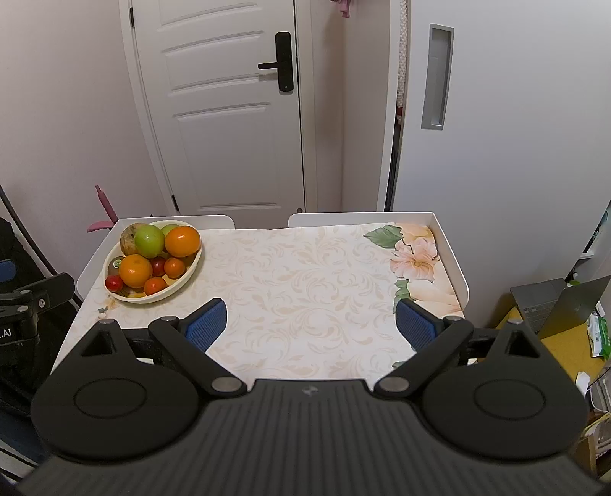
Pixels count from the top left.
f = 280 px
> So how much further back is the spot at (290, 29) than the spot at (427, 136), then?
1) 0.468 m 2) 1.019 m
1) 0.468 m
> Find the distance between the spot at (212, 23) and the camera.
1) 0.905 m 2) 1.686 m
1) 0.905 m
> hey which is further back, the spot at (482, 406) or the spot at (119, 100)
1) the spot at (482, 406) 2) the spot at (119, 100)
2) the spot at (119, 100)
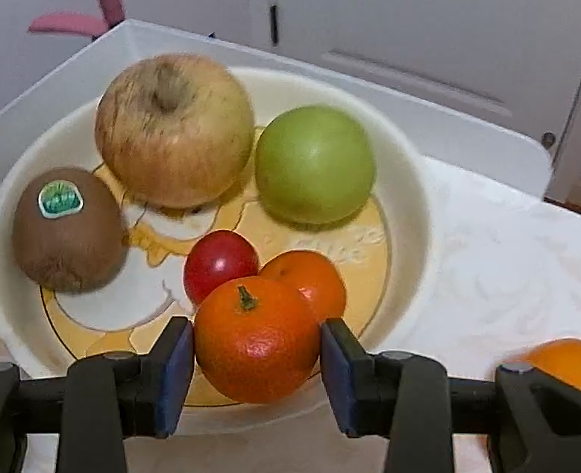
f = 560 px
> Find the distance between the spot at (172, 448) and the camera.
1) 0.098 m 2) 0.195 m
2) 0.195 m
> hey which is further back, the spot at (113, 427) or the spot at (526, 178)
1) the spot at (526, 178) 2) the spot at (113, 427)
1) the spot at (526, 178)
